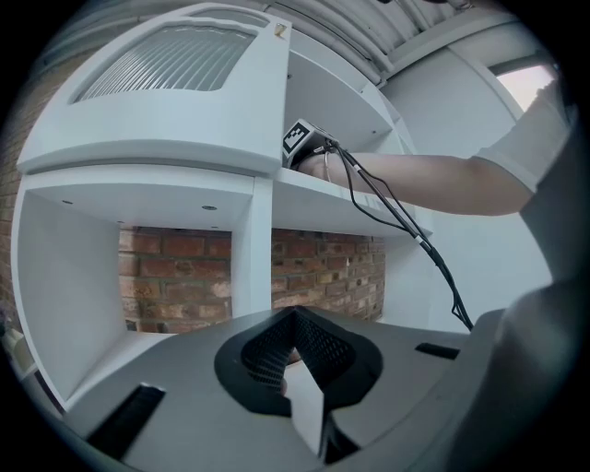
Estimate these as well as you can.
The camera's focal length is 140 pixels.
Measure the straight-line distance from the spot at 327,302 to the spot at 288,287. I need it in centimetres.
About 20.9 centimetres.
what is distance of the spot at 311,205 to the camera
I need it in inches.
7.1 inches from the camera.
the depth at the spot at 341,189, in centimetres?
15.2 centimetres.
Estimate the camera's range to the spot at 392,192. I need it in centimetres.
17.1 centimetres, roughly.
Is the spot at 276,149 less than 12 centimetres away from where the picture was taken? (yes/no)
yes
